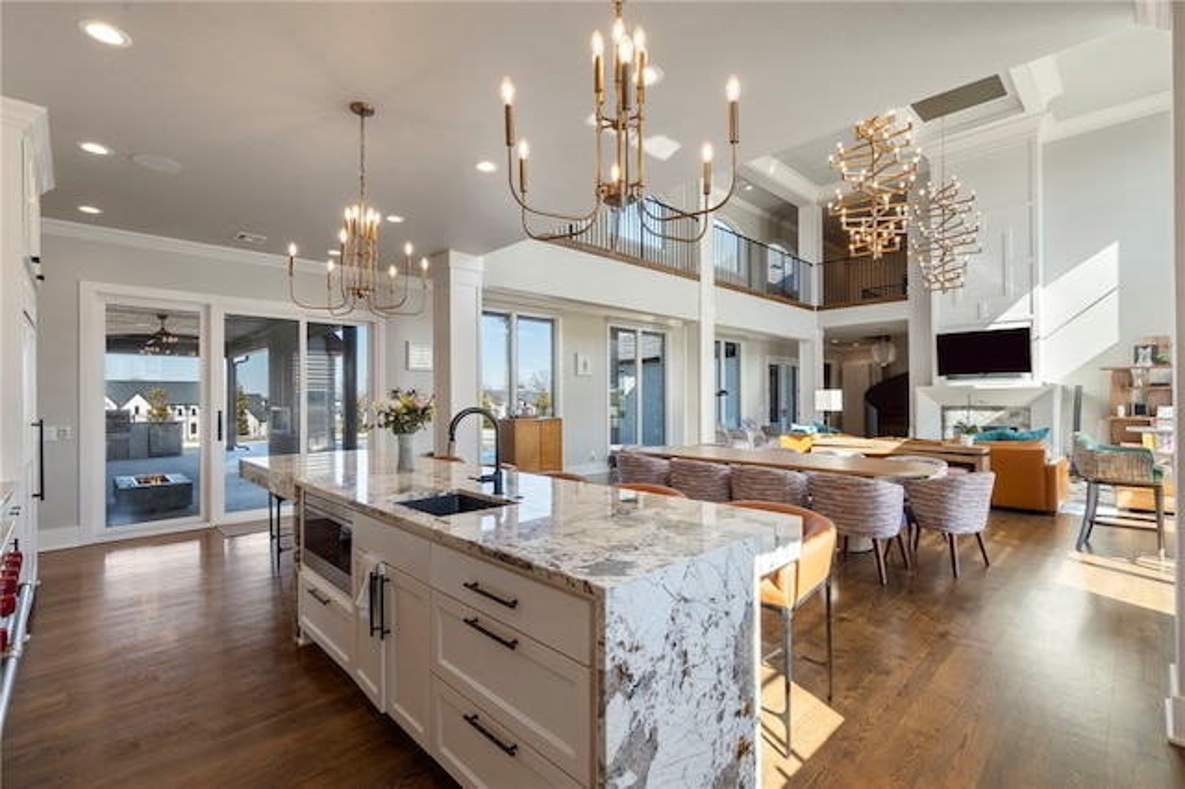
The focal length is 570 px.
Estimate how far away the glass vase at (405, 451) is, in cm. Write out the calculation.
Opposite edges: (405, 432), (405, 471)
Real size ~ 21.0 cm
Apparent size = 471 - 432 = 39 px
Distance = focal length * real size / apparent size = 570 * 21.0 / 39 = 306.9 cm
